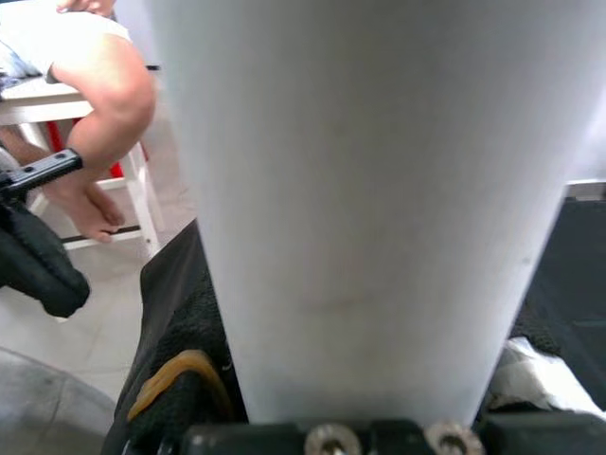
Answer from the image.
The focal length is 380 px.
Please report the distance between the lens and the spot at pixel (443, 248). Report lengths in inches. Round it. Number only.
2
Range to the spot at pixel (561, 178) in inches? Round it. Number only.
2
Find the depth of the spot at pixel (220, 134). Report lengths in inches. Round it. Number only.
2
